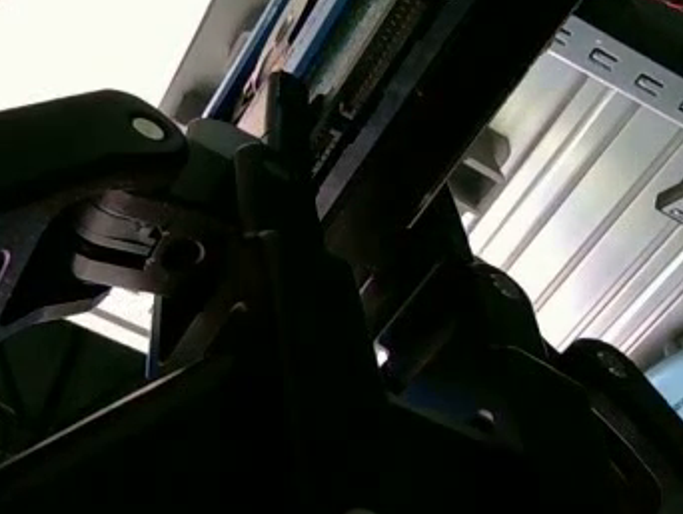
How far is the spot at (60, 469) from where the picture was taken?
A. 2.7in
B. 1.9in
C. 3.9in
A
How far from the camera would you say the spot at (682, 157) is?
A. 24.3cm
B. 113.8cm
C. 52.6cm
C
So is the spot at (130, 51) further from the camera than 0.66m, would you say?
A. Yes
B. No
B
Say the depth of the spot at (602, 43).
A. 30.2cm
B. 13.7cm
A
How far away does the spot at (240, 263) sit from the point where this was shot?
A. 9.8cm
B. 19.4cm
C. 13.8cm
A
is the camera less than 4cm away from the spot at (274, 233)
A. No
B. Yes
A
